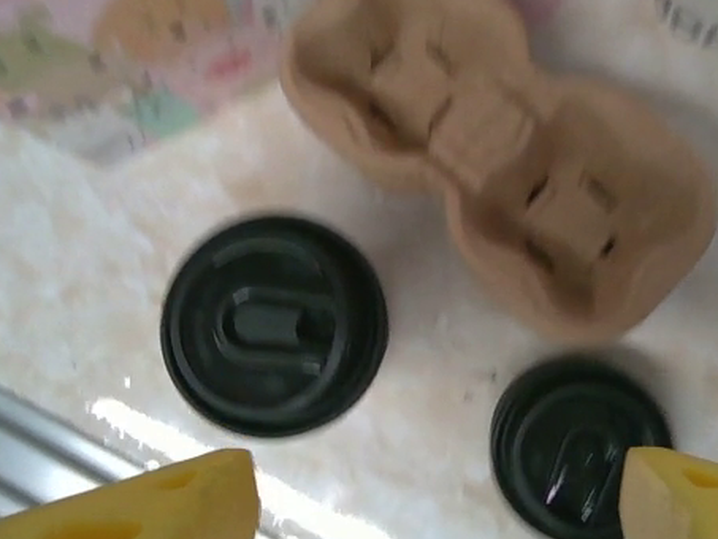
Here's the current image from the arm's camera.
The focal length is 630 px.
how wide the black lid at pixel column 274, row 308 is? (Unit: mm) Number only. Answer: 85
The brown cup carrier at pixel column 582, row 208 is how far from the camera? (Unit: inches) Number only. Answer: 12.2
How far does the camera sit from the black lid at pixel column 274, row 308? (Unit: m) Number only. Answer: 0.232
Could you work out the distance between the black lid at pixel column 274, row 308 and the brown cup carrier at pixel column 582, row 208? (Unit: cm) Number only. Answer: 15.8
